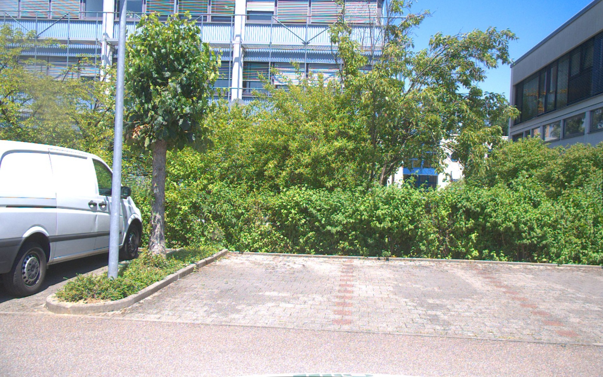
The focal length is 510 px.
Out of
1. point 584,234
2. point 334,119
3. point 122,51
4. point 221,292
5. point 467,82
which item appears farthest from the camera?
point 467,82

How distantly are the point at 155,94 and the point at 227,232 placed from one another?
13.5 feet

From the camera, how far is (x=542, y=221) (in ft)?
32.9

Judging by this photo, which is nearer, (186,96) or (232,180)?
(186,96)

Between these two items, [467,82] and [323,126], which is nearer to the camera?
[323,126]

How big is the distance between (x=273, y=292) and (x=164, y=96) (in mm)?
3463

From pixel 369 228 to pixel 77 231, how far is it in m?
5.59

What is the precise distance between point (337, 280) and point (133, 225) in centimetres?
417

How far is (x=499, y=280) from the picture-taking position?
817cm

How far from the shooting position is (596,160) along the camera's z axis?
54.7 feet

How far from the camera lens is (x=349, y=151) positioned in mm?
12632

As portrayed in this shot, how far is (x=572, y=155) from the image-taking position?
54.5ft

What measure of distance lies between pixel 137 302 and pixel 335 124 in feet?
21.8

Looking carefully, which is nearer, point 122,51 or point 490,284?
point 122,51

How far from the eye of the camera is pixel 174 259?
8.50m

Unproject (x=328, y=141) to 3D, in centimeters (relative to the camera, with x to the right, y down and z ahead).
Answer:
(50, -94, 1139)

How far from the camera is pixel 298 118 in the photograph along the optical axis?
1129 cm

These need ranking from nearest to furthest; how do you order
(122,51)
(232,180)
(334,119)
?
(122,51)
(334,119)
(232,180)

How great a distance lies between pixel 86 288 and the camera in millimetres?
5851

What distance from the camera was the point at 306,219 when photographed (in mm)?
10645

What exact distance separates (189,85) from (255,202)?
353 cm

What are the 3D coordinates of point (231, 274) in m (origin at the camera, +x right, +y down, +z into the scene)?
(-1.21, 1.37, 8.16)

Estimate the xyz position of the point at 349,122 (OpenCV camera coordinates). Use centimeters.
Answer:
(97, -136, 1149)
